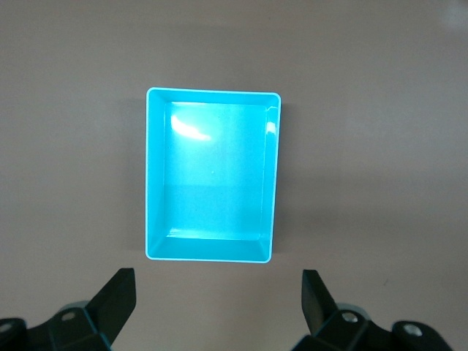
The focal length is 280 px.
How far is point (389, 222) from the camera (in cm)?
65.2
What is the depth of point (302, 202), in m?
0.64
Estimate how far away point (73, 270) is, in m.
0.64
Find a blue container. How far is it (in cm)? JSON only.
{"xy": [212, 140], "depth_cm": 61.8}
